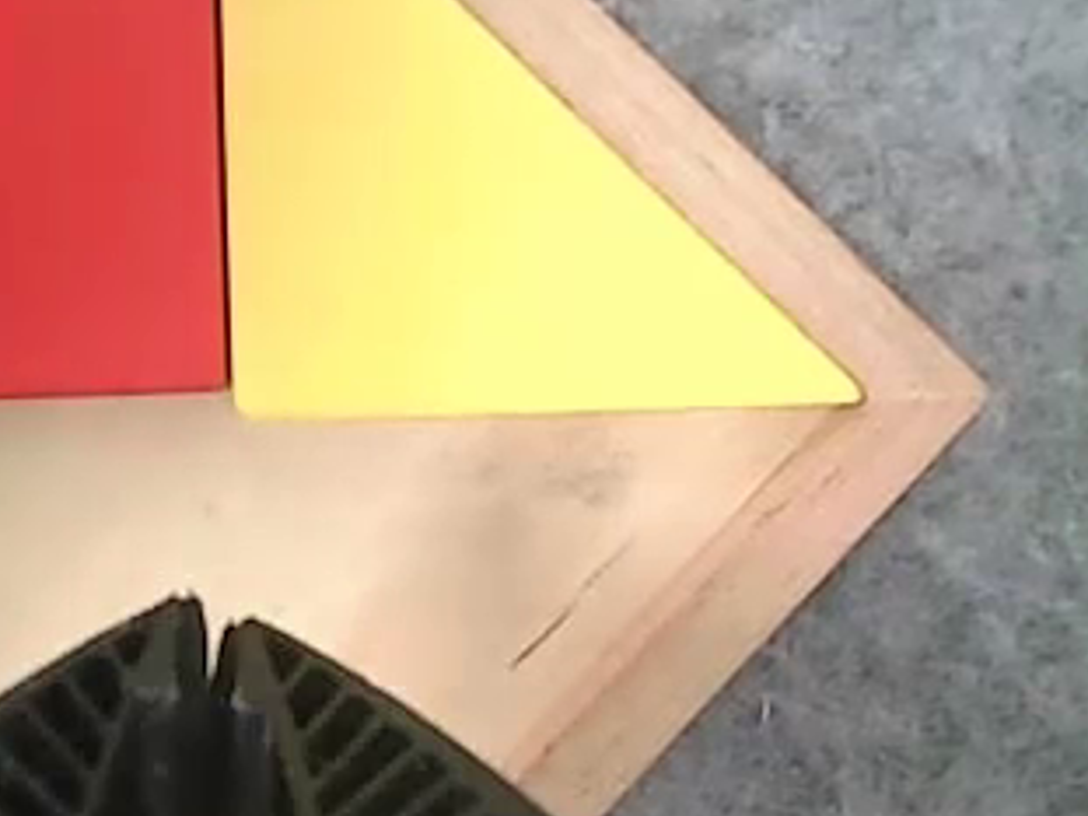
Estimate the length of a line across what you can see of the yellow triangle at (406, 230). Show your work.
Physical size ≈ 4.8 cm
Edges: (240, 405), (544, 86)
Size in the image = √((544 - 240)² + (405 - 86)²) = 441 px
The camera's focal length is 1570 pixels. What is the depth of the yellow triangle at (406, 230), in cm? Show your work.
Distance from the camera = focal length · physical size / size in the image = 1570 · 4.8 / 441 = 17.1 cm
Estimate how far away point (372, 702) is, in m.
0.12
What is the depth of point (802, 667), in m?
0.18
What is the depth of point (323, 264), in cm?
17.1
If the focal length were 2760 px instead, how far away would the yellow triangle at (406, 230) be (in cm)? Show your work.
Distance from the camera = focal length · physical size / size in the image = 2760 · 4.8 / 441 = 30.0 cm
